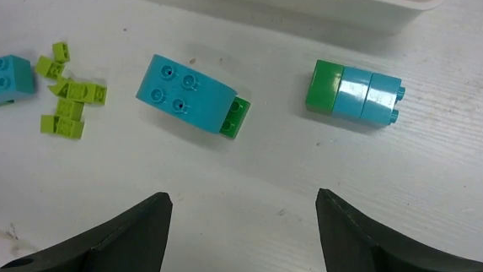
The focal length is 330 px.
Question: Give me the longest visible dimension of the cyan brick near x=173, y=88. Use meters. A rough figure will do. Just the number.
Answer: 0.06

Question: Looking at the picture, what's the actual width of the cyan brick near x=173, y=88? Use meters. A rough figure will do. Just the number.
Answer: 0.03

Question: What's the z-distance of the cyan brick near x=173, y=88 from the camera? Use meters. A rough figure will do. Just the number.
Answer: 0.21

Question: How much distance separates the camera from the green lego near x=231, y=126? Use meters. A rough figure will do. Just the number.
Answer: 0.26

